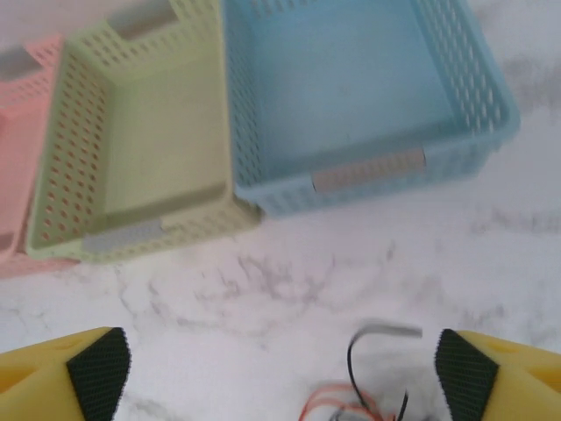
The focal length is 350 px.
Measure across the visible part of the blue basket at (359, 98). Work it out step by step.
Actual span ~ 21.7 cm
Edges: (228, 109), (508, 89)
Span in pixels = sqrt((508 - 228)**2 + (109 - 89)**2) = 281 px
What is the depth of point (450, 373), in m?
0.087
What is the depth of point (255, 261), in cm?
33.3
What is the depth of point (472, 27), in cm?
26.5
